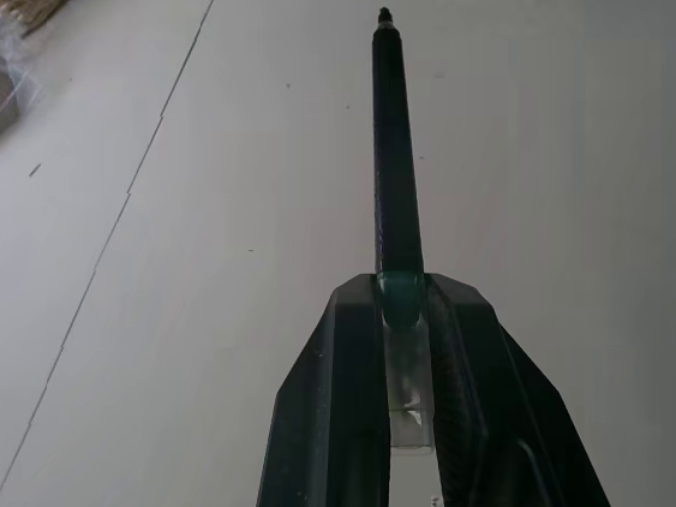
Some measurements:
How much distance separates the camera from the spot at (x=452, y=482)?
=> 6.9 centimetres
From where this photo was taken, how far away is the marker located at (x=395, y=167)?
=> 10.5 centimetres
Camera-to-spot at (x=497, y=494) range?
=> 6.1 centimetres
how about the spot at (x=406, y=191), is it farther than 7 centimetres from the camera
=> yes
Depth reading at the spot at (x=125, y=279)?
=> 23.4 centimetres
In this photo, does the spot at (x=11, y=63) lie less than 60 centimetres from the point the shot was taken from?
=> yes
